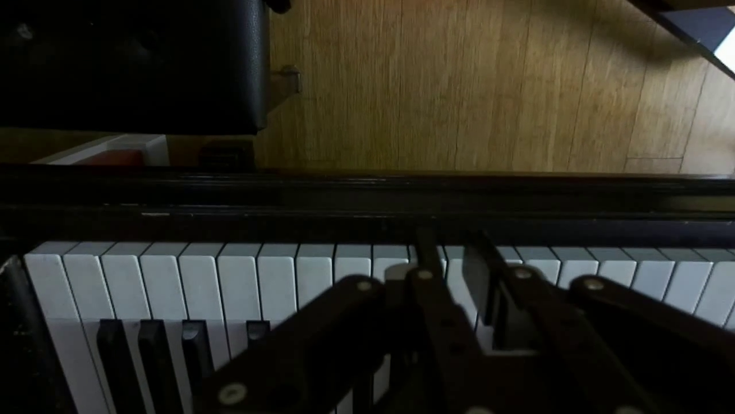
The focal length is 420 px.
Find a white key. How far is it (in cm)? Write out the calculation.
Location: (236, 260)
Edge pixels: (222, 300), (259, 300)
Size in the image = 259 - 222 = 37 px
Physical size ~ 2.4 cm
Distance from the camera = focal length * physical size / size in the image = 420 * 2.4 / 37 = 27.2 cm
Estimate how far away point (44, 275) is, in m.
0.260
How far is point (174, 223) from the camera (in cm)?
26.8
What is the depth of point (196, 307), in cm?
27.1
